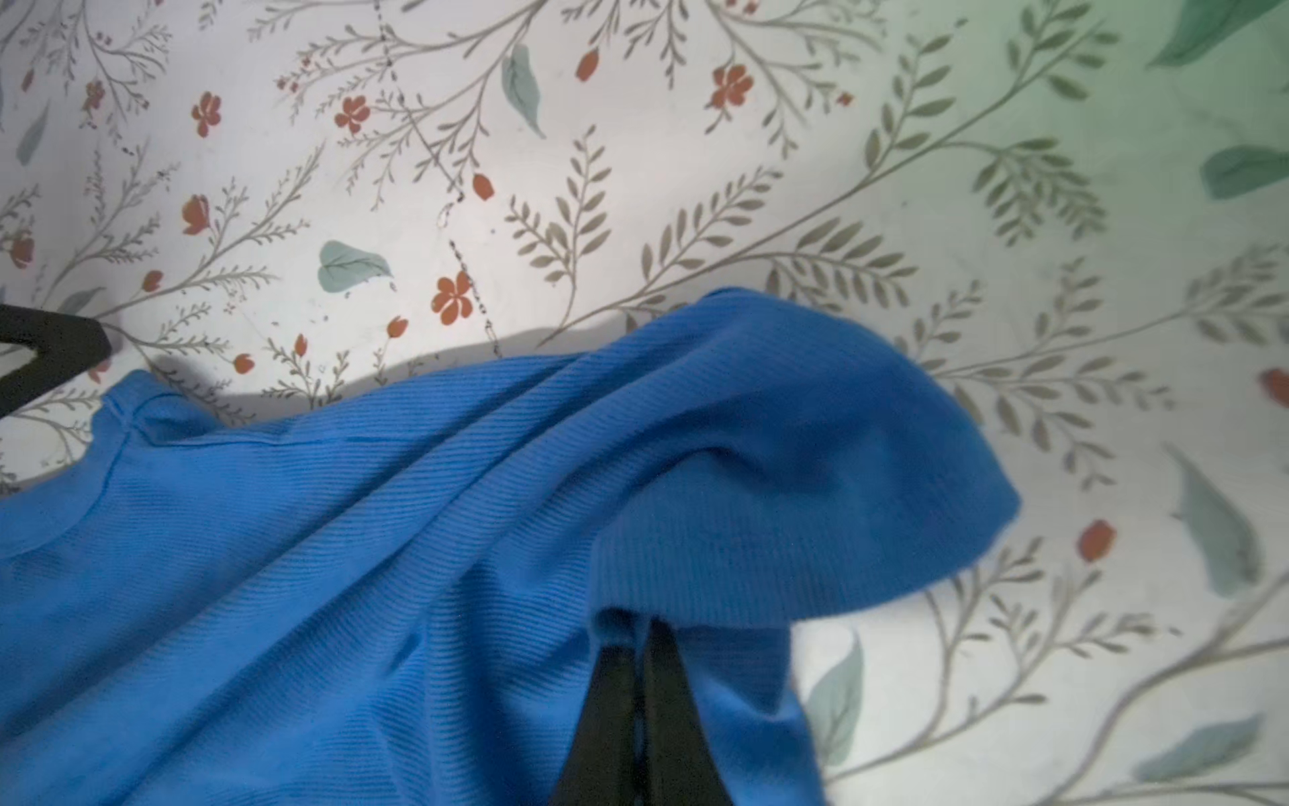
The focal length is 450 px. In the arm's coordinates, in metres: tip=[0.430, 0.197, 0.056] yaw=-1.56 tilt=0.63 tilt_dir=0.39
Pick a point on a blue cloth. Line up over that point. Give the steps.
Blue cloth: at (418, 522)
Where the gripper would land: (669, 592)
Error right in the image ≈ -0.070 m
Error up in the image ≈ 0.019 m
Image right, in the arm's axes = (cos(yaw), sin(yaw)) = (cos(-1.56), sin(-1.56)) = (0.011, -1.000)
Image up, in the arm's axes = (-sin(yaw), cos(yaw)) = (1.000, 0.011)
Move = error right * image right + error up * image up = -0.070 * (0.011, -1.000) + 0.019 * (1.000, 0.011) = (0.018, 0.070) m
Goal = tip + move = (0.430, 0.197) + (0.018, 0.070) = (0.448, 0.267) m
Length of the move = sqrt(0.018^2 + 0.070^2) = 0.072 m
Already lined up (within 0.02 m)? 0.072 >= 0.02, so no
